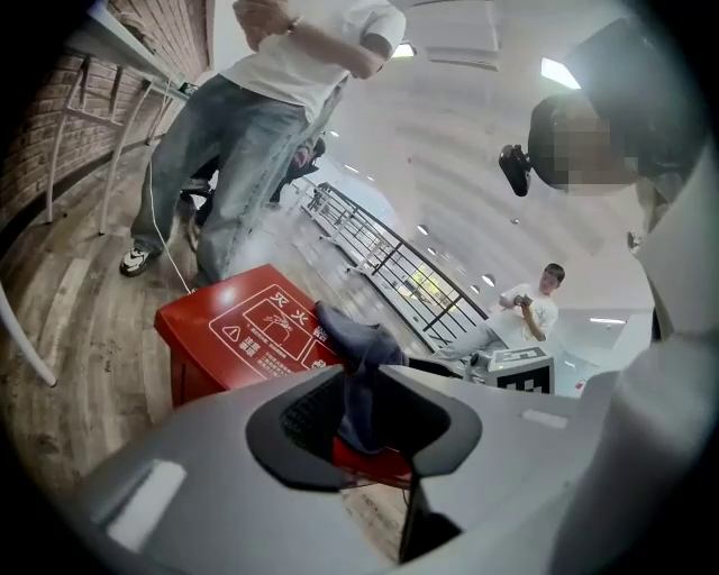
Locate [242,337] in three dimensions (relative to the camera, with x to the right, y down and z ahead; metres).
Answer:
(-0.124, 0.055, 0.155)

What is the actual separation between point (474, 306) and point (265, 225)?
3.227 m

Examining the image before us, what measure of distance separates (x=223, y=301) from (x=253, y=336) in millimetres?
56

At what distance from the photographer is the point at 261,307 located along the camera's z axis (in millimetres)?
201

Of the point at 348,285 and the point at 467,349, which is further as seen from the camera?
the point at 348,285

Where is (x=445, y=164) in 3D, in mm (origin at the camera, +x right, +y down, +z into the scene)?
(2063, -2897, 3300)

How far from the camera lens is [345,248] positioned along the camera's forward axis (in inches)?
138.63

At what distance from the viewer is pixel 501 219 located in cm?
319.7

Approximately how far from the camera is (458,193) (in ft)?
11.519

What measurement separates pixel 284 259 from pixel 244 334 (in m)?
1.553

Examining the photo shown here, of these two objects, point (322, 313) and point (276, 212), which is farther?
point (276, 212)

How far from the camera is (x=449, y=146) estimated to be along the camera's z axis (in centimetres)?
283.9

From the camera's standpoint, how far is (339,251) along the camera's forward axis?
135.18 inches

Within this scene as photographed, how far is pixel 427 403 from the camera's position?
6.4cm

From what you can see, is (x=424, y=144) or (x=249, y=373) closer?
(x=249, y=373)

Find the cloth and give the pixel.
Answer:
[362,370]

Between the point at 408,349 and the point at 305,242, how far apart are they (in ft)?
6.722

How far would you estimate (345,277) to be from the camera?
241.3 centimetres
